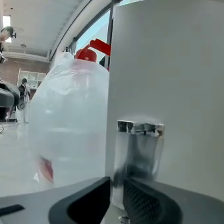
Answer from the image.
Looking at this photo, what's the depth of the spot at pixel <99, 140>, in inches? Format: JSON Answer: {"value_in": 6.5}
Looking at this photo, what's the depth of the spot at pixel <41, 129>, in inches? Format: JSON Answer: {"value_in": 6.7}
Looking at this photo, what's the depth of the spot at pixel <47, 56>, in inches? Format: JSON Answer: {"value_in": 147.2}
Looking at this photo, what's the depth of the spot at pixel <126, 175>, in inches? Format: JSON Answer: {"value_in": 3.4}
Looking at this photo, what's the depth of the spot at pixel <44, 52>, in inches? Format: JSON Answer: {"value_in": 139.9}
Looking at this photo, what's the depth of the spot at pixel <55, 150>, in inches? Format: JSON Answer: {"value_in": 6.3}
